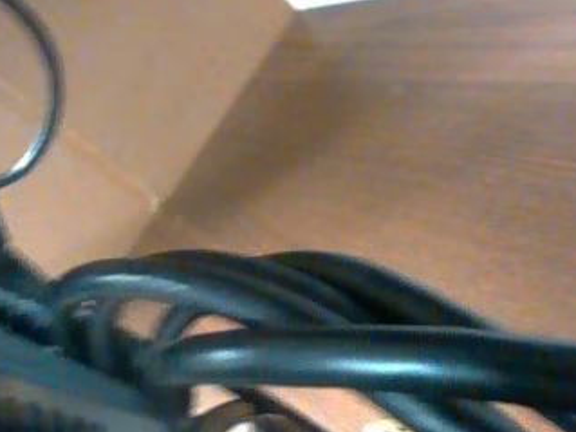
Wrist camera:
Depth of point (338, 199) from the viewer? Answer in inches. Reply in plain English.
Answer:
Point (338, 199) sits 26.5 in from the camera.
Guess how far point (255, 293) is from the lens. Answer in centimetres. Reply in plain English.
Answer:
The camera is separated from point (255, 293) by 8.8 cm.
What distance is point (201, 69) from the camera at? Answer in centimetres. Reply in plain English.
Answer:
Relative to the camera, point (201, 69) sits at a depth of 97.0 cm.
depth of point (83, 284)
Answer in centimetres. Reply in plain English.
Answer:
Point (83, 284) appears at a camera distance of 10.6 cm.
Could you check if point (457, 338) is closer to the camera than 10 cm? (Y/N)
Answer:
Y
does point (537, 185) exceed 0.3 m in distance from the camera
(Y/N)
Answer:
Y
